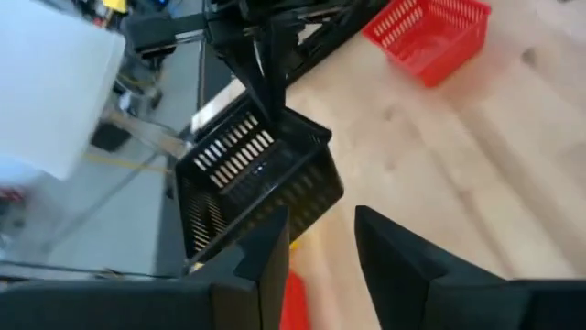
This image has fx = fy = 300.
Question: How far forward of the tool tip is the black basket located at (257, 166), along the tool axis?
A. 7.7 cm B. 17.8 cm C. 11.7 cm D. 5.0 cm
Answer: B.

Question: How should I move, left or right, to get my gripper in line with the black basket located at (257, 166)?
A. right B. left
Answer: B.

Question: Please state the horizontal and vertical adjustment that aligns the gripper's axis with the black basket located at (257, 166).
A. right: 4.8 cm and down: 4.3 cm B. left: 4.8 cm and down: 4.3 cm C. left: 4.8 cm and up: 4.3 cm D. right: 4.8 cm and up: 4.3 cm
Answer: B.

